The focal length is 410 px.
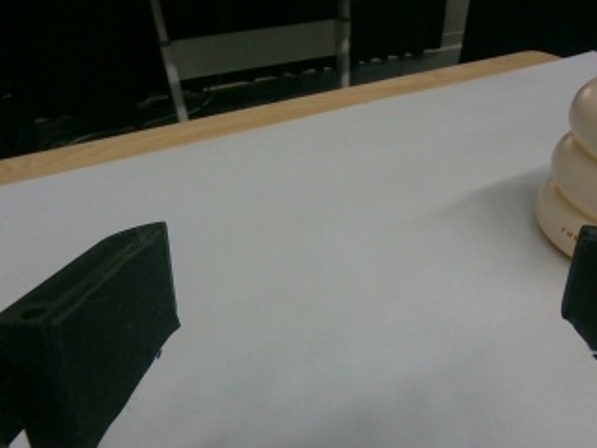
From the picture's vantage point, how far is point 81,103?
1.730 m

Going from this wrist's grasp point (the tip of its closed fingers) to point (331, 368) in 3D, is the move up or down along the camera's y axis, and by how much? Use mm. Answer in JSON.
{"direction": "down", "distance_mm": 63}

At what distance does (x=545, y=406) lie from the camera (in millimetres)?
173

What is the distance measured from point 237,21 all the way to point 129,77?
1.647ft

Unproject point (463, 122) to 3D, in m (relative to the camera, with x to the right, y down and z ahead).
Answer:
(0.168, -0.104, 0.400)

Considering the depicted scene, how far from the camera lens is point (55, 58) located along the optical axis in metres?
1.629

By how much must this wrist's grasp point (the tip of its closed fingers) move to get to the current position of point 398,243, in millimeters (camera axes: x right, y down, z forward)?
(47, 5, 151)

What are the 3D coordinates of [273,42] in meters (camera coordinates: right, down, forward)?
(-0.101, -0.751, 1.684)

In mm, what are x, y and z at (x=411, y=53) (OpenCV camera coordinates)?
(701, -1058, 2459)

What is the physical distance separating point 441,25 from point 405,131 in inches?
96.87

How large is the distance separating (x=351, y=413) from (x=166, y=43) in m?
1.626

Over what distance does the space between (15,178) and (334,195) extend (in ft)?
0.978

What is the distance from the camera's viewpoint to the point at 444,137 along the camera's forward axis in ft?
1.234

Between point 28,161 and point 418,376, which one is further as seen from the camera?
point 28,161

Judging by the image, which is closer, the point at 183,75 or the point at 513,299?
the point at 513,299

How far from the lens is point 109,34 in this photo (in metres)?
1.555

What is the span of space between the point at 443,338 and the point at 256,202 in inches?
6.57

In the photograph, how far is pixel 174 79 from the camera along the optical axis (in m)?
1.606

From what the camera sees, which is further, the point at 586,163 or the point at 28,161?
the point at 28,161

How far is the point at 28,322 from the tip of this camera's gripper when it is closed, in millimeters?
78

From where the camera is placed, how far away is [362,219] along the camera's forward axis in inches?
11.28

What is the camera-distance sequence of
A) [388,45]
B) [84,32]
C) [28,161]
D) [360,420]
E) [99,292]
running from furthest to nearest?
[388,45] > [84,32] > [28,161] > [360,420] > [99,292]

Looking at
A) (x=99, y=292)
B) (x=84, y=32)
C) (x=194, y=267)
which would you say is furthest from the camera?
(x=84, y=32)

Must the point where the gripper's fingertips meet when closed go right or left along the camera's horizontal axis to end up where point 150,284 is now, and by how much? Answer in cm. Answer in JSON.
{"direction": "left", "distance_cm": 4.7}

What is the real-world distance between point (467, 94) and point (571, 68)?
0.615ft

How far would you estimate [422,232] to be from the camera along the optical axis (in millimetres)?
271

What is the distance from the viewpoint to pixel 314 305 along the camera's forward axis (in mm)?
228
